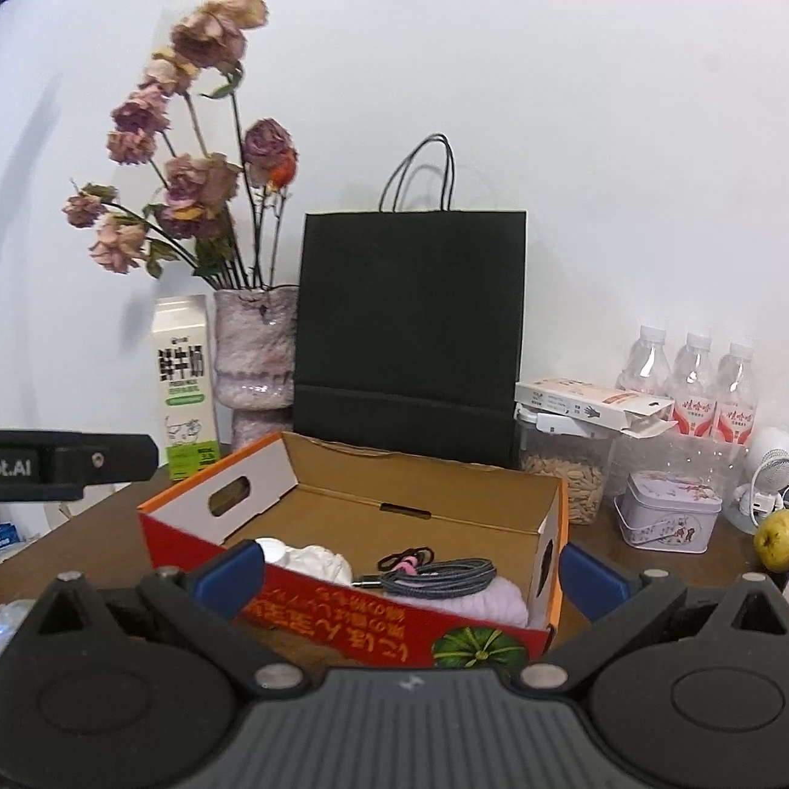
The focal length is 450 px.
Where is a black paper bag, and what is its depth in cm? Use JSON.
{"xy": [406, 328], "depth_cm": 46.1}
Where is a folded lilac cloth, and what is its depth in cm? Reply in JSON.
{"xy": [479, 601], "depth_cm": 28.4}
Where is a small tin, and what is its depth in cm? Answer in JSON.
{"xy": [667, 510], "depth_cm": 41.4}
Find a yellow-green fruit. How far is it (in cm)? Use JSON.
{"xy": [782, 538], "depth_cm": 34.5}
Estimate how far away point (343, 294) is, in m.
0.473
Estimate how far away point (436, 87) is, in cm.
45.8
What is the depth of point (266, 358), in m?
0.508
